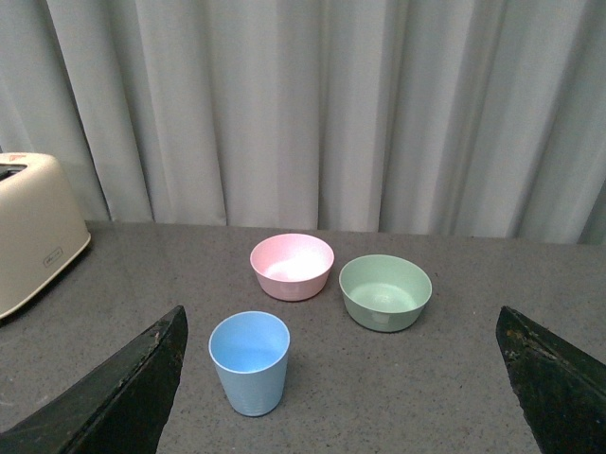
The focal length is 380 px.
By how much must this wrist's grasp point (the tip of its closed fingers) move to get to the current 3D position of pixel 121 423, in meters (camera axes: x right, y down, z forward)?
(-0.042, 0.013, -0.030)

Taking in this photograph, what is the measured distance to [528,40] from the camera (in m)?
0.545

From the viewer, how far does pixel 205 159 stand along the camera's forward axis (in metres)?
0.642

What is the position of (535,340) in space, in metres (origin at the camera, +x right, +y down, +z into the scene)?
(0.052, 0.025, 0.084)

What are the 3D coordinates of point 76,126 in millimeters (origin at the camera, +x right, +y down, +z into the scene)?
(-385, -179, 633)

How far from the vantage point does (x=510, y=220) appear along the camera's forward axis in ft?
2.217

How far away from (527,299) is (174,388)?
568 mm

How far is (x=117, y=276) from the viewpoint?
57.9cm

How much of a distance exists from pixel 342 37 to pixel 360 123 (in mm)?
129

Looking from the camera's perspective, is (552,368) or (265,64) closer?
(552,368)

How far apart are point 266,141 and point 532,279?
0.472 m

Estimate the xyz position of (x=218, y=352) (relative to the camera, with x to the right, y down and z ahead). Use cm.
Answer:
(-8.3, 11.8, 36.7)

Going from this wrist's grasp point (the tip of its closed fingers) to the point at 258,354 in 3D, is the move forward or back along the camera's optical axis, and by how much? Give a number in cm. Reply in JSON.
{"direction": "forward", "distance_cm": 31.4}

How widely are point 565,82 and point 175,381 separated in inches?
26.82

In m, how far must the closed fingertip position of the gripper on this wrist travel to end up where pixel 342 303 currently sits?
0.434

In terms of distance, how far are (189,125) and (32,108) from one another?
251 mm

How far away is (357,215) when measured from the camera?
2.275ft

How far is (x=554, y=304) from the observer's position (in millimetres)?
524

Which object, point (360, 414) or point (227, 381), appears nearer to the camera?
point (227, 381)

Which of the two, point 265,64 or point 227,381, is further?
point 265,64

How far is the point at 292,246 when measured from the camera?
0.605m

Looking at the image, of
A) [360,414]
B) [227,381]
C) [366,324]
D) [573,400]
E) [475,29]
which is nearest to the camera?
[573,400]

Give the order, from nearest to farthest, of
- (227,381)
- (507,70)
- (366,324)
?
(227,381), (366,324), (507,70)

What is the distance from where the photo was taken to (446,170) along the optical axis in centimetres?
64.9

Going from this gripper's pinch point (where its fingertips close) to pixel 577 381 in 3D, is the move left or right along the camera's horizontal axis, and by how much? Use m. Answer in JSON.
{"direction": "right", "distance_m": 0.046}

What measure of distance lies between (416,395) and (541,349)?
356 millimetres

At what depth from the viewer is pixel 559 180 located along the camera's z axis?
65.0 cm
